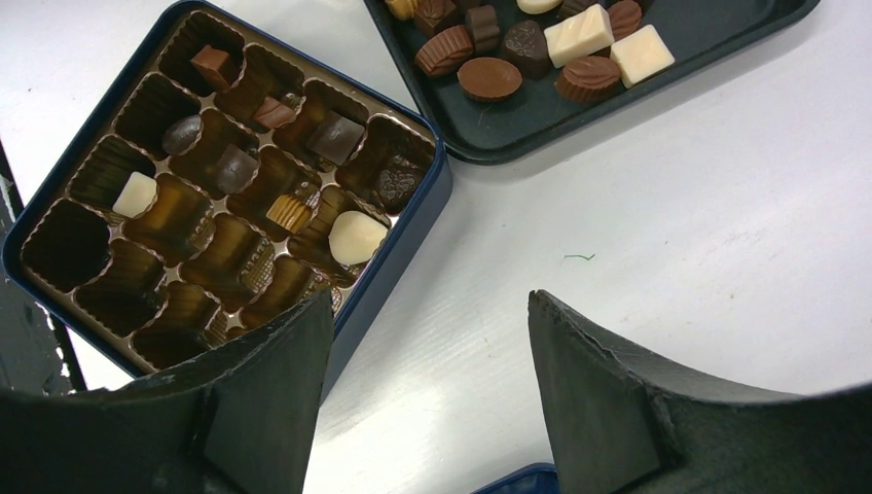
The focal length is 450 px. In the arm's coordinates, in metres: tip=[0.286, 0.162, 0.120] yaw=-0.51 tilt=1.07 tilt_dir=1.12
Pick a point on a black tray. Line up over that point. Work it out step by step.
Black tray: pixel (706, 28)
Spot straight below the gripper: (449, 311)
Error right in the image ≈ 0.159 m
Error up in the image ≈ 0.169 m
Image right, in the arm's axes = (cos(yaw), sin(yaw)) = (cos(-0.51), sin(-0.51)) = (0.873, -0.488)
Image up, in the arm's axes = (-sin(yaw), cos(yaw)) = (0.488, 0.873)
Move = error right · image right + error up · image up = 0.159 · (0.873, -0.488) + 0.169 · (0.488, 0.873) = (0.221, 0.070) m
Target = tip + move = (0.286, 0.162) + (0.221, 0.070) = (0.507, 0.232) m
Distance to move = √(0.221² + 0.070²) = 0.232 m
Lined up before moving (within 0.02 m)? 0.232 ≥ 0.02, so no
